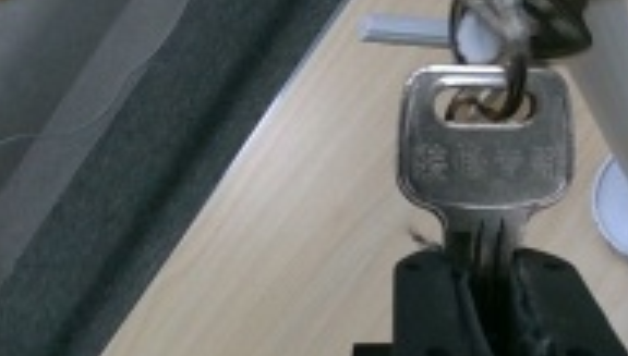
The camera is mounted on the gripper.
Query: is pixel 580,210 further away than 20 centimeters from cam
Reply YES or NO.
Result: YES
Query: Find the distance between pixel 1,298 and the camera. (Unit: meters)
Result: 1.646
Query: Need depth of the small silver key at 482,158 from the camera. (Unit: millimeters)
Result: 109
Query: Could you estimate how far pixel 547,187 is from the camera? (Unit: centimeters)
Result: 10.7
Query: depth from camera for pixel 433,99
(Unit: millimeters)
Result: 112
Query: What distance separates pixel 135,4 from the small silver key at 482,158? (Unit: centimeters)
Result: 180.3
